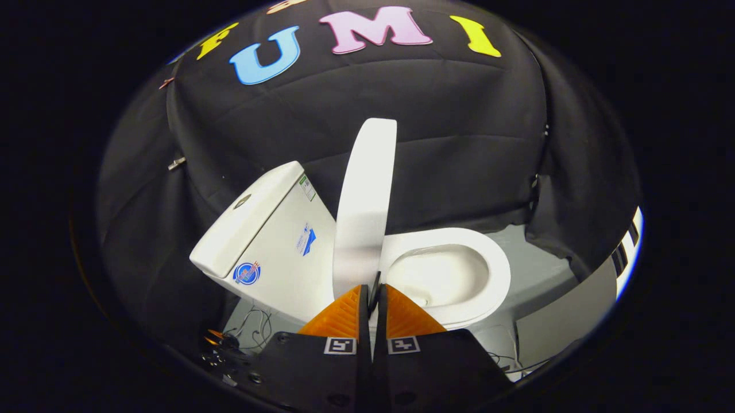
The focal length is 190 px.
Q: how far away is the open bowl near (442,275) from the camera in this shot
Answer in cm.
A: 56.6 cm.
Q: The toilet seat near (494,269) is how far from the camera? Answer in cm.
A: 38.0 cm.
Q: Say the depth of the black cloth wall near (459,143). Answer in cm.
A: 63.4 cm.
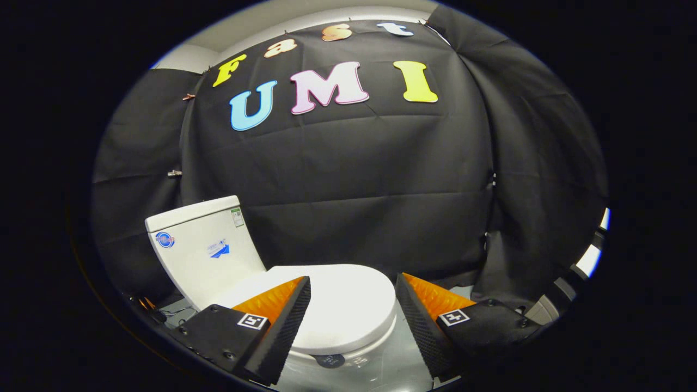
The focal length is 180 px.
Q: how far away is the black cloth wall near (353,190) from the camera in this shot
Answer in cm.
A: 73.6 cm.
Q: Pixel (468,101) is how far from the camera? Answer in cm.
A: 58.2 cm.
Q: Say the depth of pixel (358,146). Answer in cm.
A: 69.7 cm.
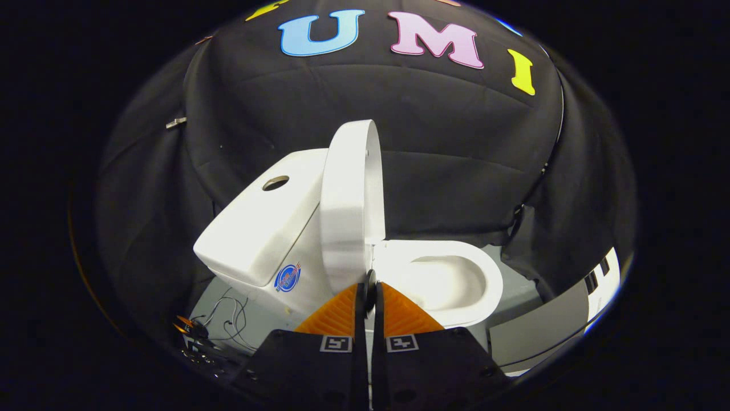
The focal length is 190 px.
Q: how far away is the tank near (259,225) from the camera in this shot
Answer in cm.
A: 19.6 cm.
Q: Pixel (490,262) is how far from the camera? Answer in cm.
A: 47.9 cm.
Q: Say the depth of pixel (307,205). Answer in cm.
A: 25.8 cm.
